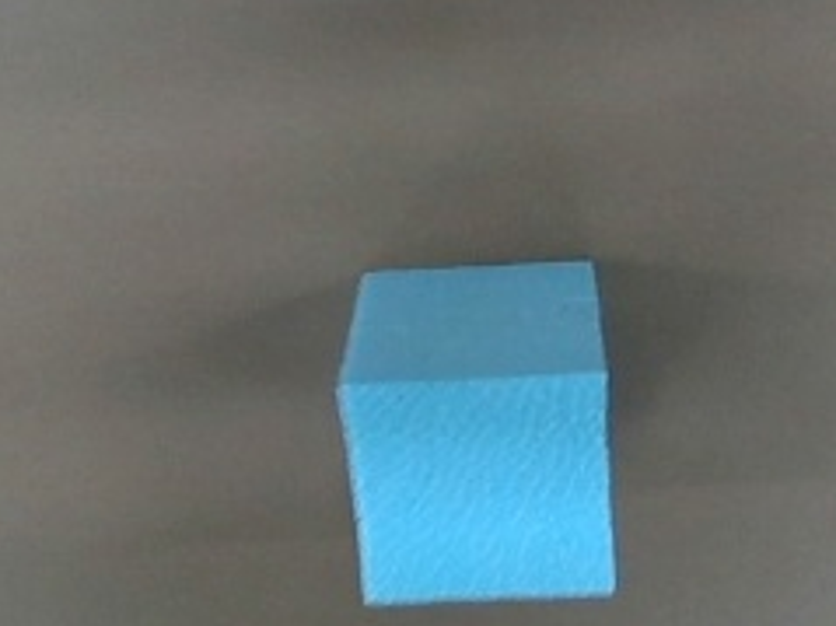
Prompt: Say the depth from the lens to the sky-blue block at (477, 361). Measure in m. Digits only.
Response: 0.296

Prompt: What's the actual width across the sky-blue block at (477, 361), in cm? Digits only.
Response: 5.6

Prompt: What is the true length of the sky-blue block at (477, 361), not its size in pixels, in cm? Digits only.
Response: 8.1

